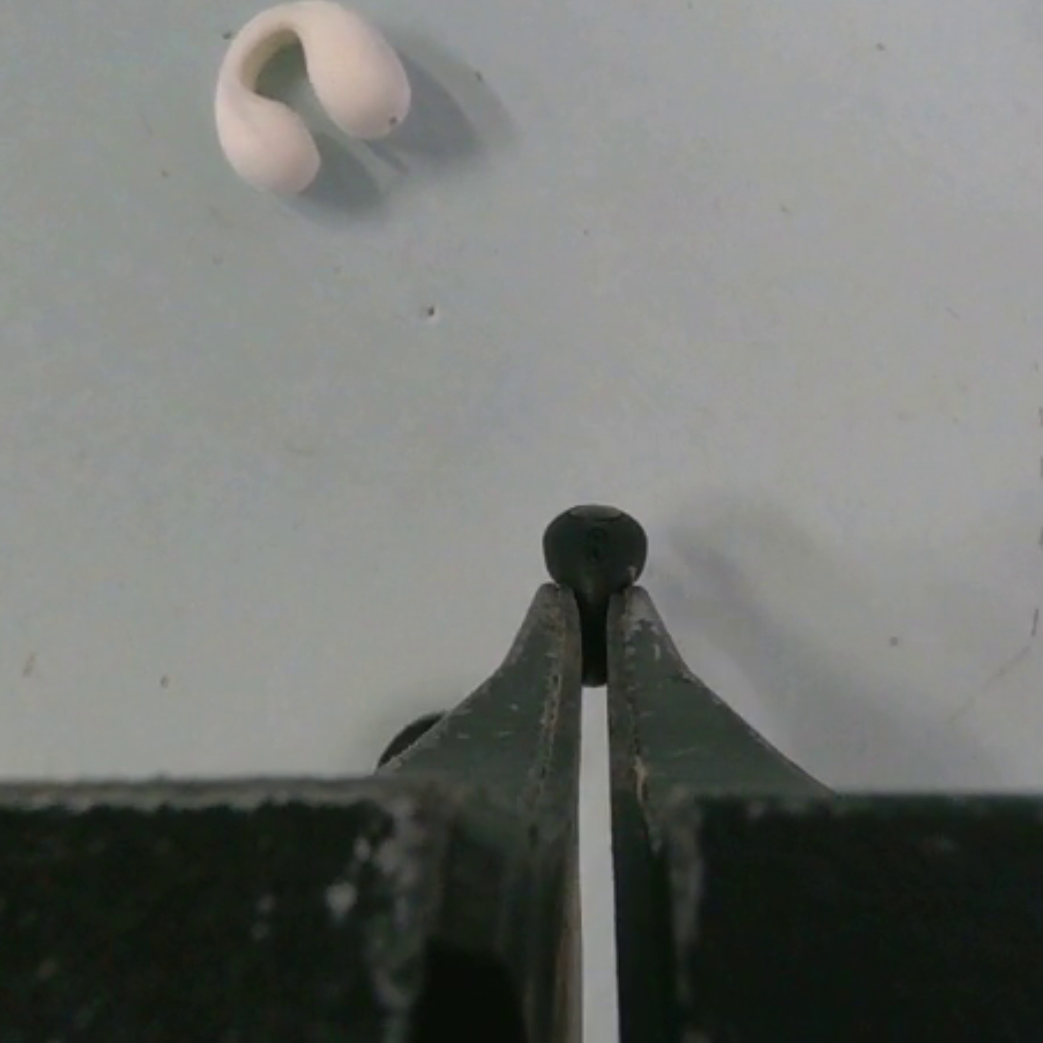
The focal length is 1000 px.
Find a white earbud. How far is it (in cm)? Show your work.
Location: (358, 79)
Edge pixels: (219, 143), (380, 35)
Apparent size = sqrt((380 - 219)**2 + (143 - 35)**2) = 194 px
True size ~ 2.7 cm
Depth = focal length * true size / apparent size = 1000 * 2.7 / 194 = 13.9 cm
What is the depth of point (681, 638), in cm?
18.8
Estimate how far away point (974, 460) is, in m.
0.198
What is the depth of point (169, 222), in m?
0.144
